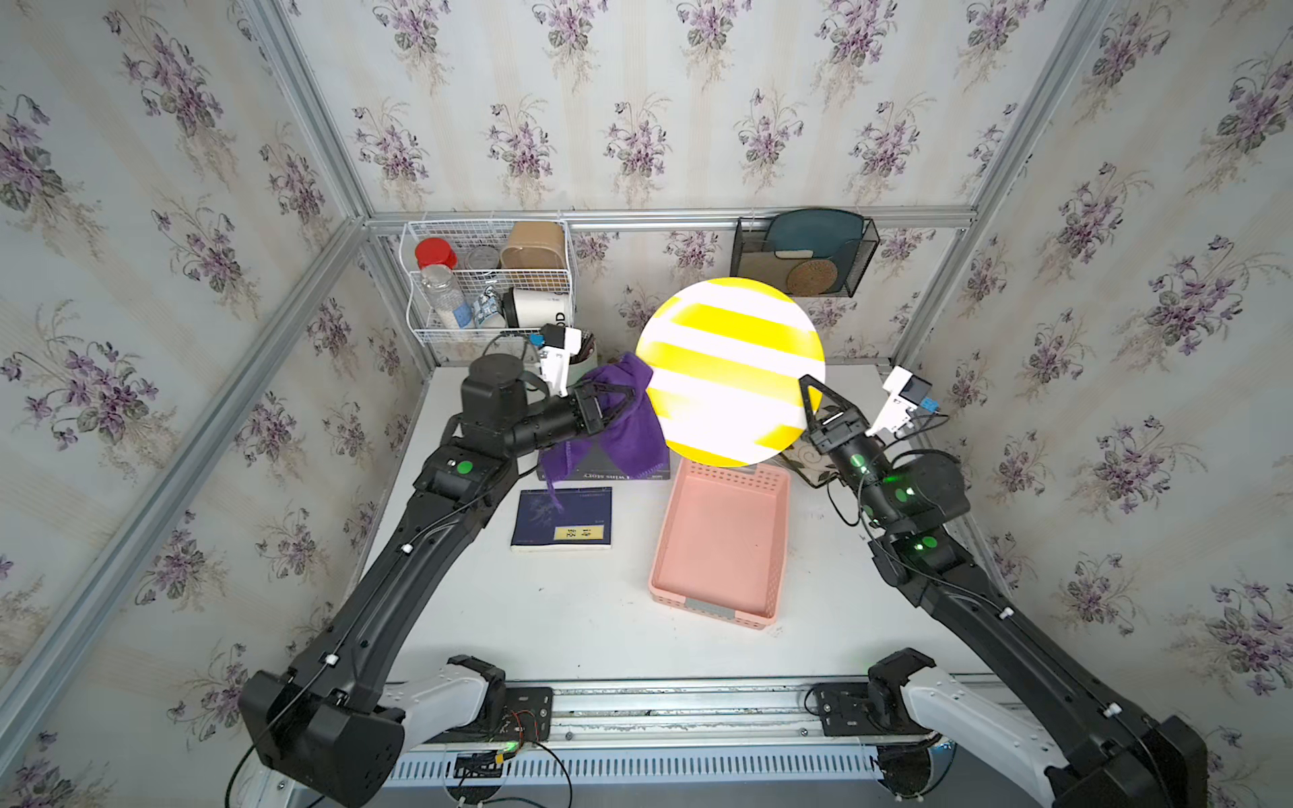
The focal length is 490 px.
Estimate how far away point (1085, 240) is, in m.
0.767
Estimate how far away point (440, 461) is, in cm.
50.5
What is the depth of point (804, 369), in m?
0.641
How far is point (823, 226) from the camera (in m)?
0.923
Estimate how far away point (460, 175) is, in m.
0.925
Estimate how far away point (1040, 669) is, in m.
0.446
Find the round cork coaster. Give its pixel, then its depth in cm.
(809, 277), 98.8 cm
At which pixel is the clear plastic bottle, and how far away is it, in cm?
(442, 299), 93.3 cm
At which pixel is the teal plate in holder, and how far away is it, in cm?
(827, 233), 96.6 cm
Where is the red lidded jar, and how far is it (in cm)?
(429, 252), 93.7 cm
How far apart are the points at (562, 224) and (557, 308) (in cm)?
15.9
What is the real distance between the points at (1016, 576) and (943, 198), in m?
0.728
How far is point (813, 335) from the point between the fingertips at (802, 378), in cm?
5.6
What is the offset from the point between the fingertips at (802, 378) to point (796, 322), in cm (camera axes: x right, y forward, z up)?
-0.8, -0.1, 7.2
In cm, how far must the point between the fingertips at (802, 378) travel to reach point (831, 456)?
10.9
